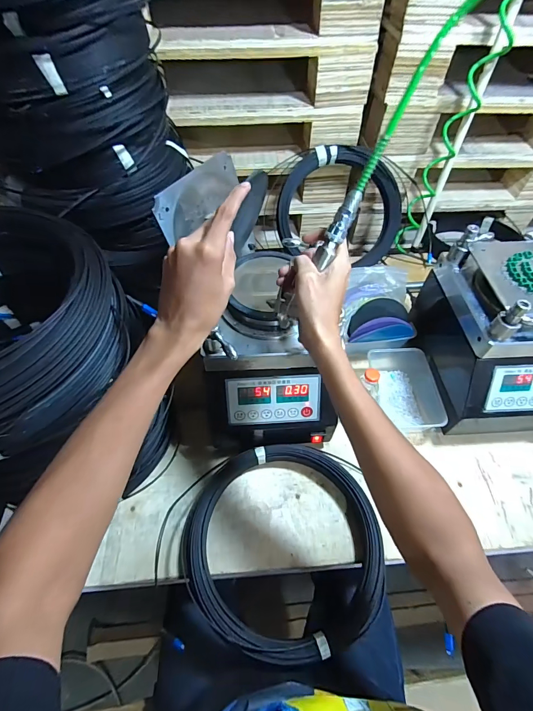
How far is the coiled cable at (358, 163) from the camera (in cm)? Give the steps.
Edges: (277, 206), (401, 206)
True size ≈ 32.0 cm
Size in pixels = 401 - 277 = 124 px
Focal length ≈ 340 px
Depth = focal length × true size / size in pixels = 340 × 32.0 / 124 = 87.7 cm
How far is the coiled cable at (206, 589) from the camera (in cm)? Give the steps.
Edges: (282, 444), (283, 667)
True size ≈ 35.6 cm
Size in pixels = √((283 - 282)² + (667 - 444)²) = 223 px
Depth = focal length × true size / size in pixels = 340 × 35.6 / 223 = 54.3 cm
